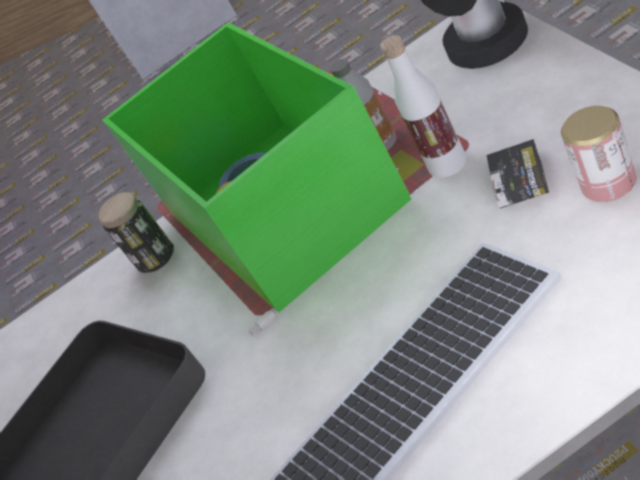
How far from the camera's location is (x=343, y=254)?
145.4 cm

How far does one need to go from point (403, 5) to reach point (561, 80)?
1.700 m

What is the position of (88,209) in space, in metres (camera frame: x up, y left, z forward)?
(0.095, 0.722, 3.116)

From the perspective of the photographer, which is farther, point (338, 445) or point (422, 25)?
point (422, 25)

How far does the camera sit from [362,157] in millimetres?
1401

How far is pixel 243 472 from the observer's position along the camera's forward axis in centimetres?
126.1

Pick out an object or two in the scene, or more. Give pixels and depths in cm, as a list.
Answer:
- plug (262, 323): 142.0 cm
- jar (136, 232): 157.6 cm

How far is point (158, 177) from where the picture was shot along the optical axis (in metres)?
1.496

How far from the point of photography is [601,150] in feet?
4.096

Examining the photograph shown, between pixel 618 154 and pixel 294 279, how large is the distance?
473 millimetres

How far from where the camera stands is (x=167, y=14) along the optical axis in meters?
3.484

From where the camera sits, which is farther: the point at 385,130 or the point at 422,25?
the point at 422,25

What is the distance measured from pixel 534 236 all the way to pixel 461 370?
23.2 cm

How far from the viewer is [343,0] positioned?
3337 millimetres

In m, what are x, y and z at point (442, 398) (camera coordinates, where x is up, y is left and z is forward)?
(-0.189, -0.146, 1.189)

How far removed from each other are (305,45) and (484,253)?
2.043 metres

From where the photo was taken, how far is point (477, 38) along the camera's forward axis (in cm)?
162.5

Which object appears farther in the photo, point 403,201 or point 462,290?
point 403,201
